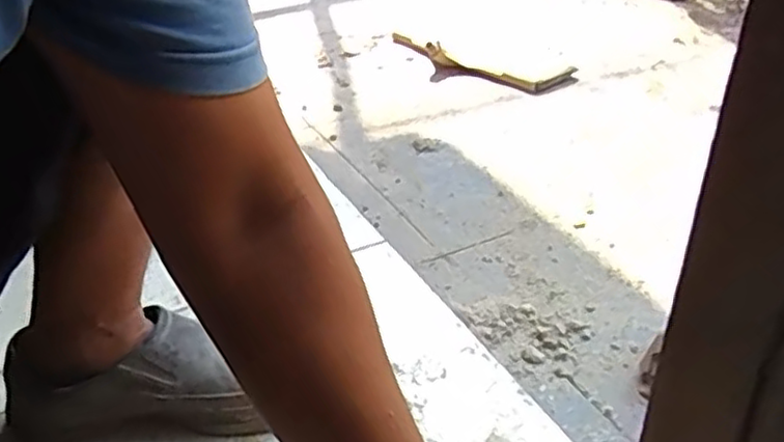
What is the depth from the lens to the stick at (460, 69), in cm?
129.5
